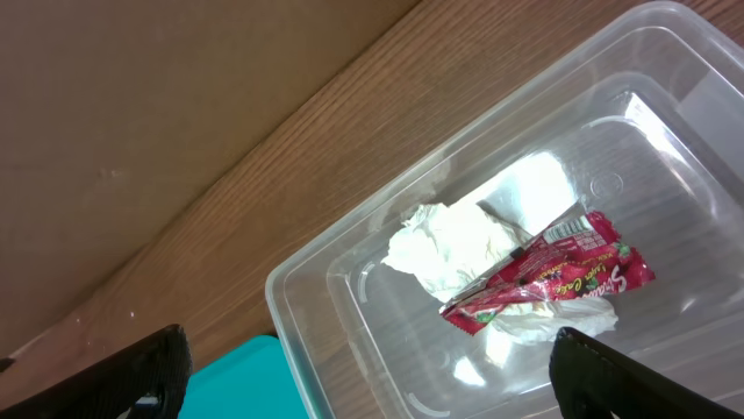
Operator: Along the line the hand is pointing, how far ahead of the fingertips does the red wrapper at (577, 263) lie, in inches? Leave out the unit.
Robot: 6
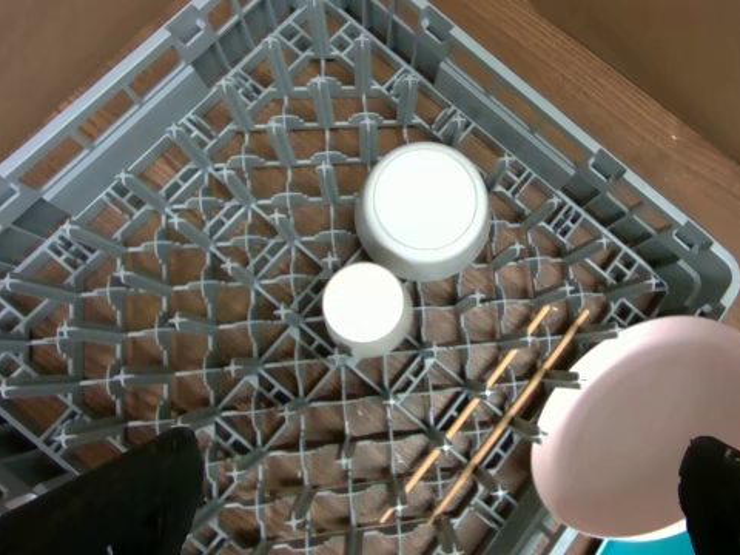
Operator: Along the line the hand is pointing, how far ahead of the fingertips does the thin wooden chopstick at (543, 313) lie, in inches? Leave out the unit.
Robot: 13
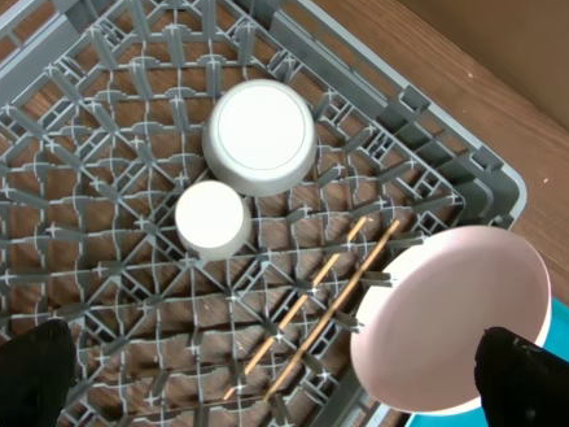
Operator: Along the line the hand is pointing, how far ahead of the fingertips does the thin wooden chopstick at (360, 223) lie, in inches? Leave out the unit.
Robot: 13
